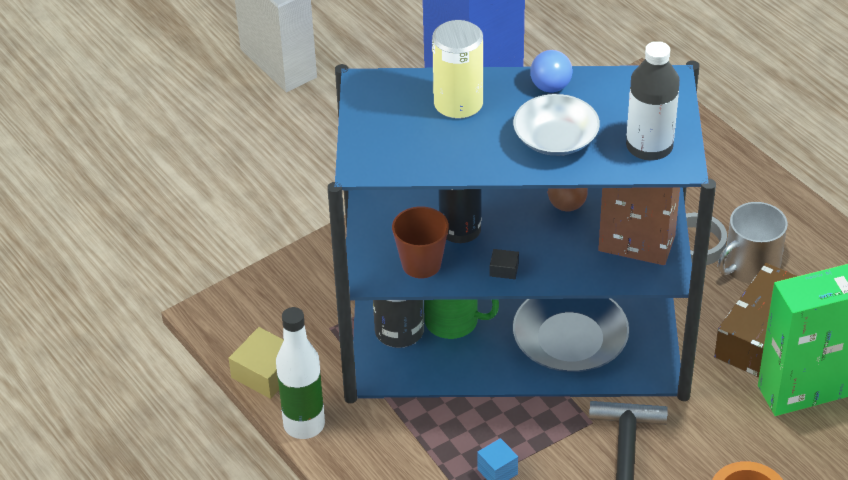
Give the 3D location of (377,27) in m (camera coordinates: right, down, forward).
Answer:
(-0.118, -0.538, 4.862)

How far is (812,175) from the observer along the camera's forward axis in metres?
4.45

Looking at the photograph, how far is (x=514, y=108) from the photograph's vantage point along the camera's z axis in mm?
2583

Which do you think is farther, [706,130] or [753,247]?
[706,130]

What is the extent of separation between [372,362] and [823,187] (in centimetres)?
190.4

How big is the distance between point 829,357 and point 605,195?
40.2cm

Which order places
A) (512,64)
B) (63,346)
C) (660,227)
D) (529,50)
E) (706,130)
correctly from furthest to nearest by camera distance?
1. (529,50)
2. (512,64)
3. (63,346)
4. (706,130)
5. (660,227)

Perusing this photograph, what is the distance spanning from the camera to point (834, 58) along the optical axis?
15.552 ft

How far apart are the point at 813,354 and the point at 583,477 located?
363 millimetres

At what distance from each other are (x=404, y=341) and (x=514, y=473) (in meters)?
0.28

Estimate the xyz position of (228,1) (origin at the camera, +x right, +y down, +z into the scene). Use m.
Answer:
(-0.504, -0.615, 4.948)

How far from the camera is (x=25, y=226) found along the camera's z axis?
4.39m

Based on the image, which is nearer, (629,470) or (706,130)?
(629,470)

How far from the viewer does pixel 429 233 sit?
2.67 meters

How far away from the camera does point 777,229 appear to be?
9.632ft

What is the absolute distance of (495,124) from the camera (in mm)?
2561

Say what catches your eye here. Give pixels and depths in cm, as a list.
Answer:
- cup [420, 240]: 268.1 cm
- mug [753, 240]: 286.9 cm

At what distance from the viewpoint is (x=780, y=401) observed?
2730mm
